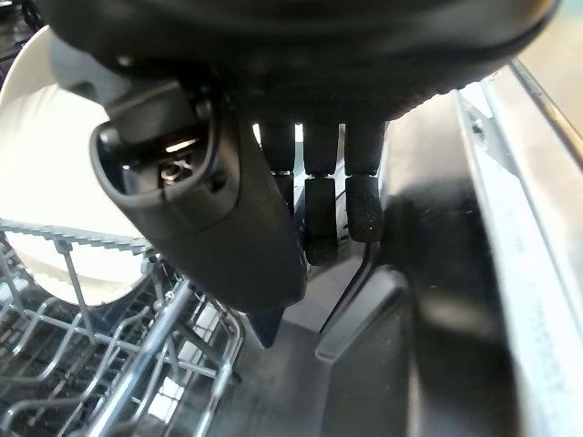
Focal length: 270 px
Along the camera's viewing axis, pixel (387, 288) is one hundred sixteen millimetres out.
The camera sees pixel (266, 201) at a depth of sixty-nine millimetres.
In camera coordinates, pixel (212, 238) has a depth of sixty-four millimetres.
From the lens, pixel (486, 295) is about eighty-one millimetres away.
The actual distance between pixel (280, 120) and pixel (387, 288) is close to eighty millimetres.
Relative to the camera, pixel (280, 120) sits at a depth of seventy-nine millimetres.
